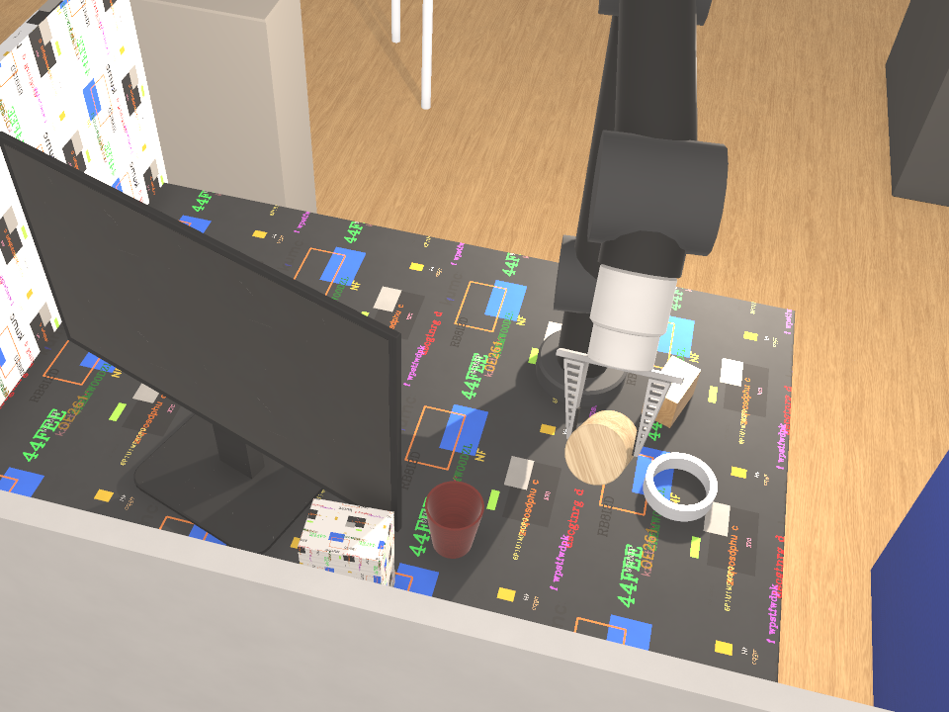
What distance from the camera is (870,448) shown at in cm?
229.5

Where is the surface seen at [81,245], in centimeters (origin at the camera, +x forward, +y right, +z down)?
(117.6, -45.0, -12.6)

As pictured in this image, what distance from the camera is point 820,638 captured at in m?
1.974

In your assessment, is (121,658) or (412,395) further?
(412,395)

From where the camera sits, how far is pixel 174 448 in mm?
1375

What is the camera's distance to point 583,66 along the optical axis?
10.784ft

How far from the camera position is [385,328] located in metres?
0.956

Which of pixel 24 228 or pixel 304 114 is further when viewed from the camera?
pixel 304 114

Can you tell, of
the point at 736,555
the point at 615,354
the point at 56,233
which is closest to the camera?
the point at 615,354

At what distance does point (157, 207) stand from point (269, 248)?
21.9 cm

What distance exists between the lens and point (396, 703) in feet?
2.449

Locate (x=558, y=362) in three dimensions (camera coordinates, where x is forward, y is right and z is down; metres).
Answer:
(1.481, 0.121, 0.009)

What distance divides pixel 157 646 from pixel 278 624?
0.448 feet

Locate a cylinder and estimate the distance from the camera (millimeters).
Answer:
[601, 447], 944 millimeters

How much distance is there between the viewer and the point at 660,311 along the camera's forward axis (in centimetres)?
92.3

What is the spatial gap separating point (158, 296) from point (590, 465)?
1.741 ft

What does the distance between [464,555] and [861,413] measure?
4.597ft

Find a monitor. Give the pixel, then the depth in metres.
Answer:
(219, 358), 1.164 metres

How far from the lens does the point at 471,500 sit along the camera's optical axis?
128.2cm
